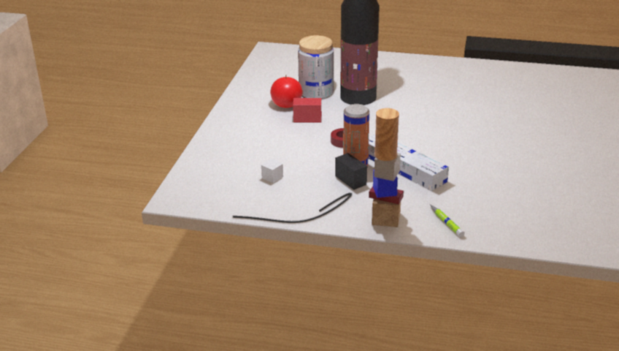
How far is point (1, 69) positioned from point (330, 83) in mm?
1369

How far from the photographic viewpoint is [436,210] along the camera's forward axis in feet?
5.348

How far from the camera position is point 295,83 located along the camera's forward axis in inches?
78.43

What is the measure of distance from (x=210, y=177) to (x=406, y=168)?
40.4 centimetres

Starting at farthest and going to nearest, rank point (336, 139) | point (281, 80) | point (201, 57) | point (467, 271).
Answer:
point (201, 57) > point (467, 271) > point (281, 80) > point (336, 139)

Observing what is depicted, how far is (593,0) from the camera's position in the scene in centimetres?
427.5

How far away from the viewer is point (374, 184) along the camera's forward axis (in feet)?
5.197

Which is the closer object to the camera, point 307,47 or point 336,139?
point 336,139

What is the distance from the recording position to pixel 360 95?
201.4 centimetres

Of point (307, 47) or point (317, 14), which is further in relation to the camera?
point (317, 14)

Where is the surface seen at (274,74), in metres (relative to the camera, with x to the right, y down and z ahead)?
(-0.089, -0.256, 2.179)

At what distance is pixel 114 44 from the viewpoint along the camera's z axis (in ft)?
12.724

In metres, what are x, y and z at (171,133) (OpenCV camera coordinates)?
(-0.513, -0.156, 3.164)

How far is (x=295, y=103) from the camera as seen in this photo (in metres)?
1.942

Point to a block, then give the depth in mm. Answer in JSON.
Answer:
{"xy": [351, 171], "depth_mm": 1702}

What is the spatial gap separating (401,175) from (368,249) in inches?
9.25

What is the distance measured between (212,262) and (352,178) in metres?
0.914

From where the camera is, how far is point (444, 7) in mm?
4215
